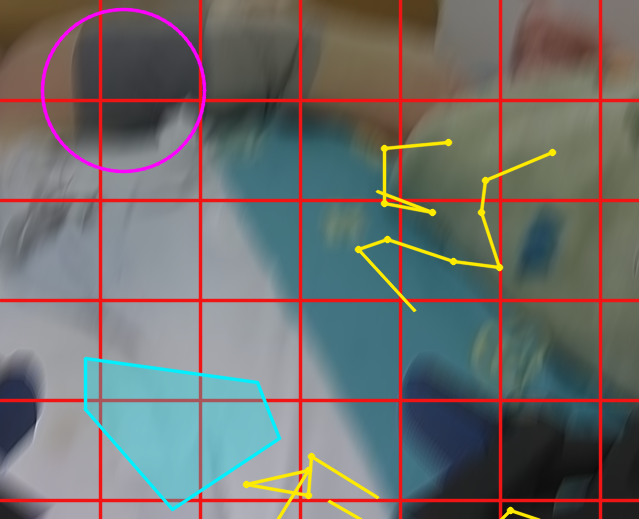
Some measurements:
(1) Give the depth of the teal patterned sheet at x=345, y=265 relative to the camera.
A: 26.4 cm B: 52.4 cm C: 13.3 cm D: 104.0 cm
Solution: B
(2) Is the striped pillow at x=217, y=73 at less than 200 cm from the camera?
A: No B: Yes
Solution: B
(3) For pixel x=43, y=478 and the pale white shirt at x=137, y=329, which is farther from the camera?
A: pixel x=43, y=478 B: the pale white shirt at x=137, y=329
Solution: B
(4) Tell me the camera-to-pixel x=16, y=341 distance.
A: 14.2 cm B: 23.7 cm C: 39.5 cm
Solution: C
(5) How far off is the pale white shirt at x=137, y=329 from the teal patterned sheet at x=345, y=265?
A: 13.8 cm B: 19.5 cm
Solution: B
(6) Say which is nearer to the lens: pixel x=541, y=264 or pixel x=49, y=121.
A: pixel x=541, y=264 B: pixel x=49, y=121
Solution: A
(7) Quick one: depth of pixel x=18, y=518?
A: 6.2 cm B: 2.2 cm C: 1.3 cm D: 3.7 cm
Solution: A
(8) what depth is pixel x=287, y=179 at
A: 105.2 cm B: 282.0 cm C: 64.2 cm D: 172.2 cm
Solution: C
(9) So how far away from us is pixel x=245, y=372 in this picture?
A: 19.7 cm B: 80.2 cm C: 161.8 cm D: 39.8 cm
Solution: D
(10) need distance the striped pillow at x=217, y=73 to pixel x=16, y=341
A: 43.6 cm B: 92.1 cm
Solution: A
